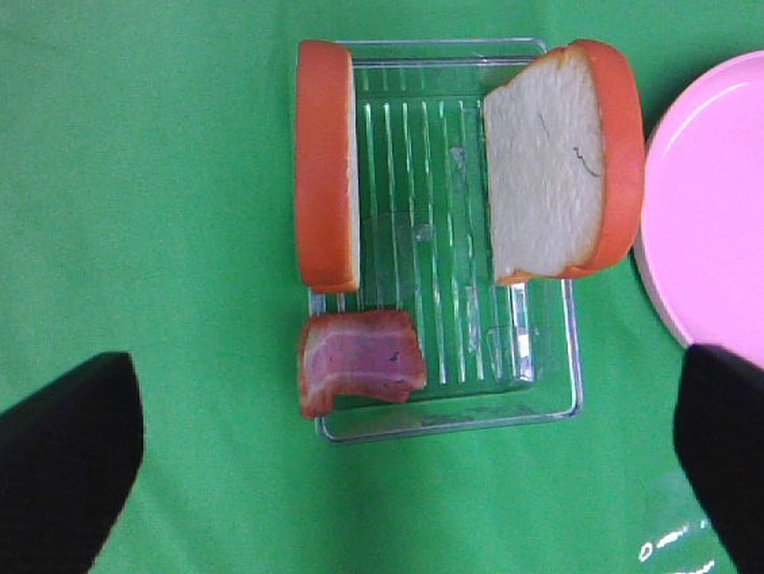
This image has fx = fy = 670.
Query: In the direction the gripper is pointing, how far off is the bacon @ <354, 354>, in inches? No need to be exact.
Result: 8 inches
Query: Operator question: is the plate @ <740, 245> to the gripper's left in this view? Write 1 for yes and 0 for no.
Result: 0
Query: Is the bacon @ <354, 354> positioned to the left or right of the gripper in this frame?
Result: left
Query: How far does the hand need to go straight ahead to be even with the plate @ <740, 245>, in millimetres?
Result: 271 millimetres
